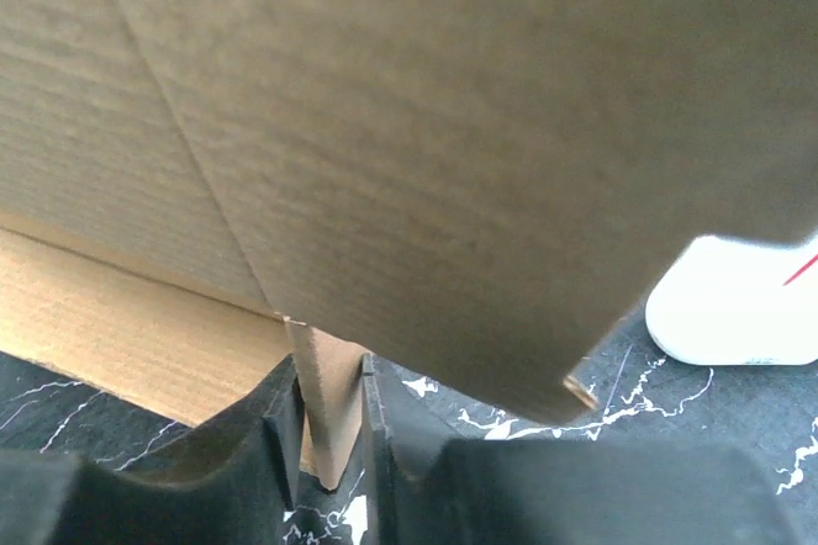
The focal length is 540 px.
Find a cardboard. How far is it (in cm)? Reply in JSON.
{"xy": [163, 345], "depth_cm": 18.7}
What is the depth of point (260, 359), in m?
0.183
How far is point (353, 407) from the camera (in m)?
0.148
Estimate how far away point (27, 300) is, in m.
0.204
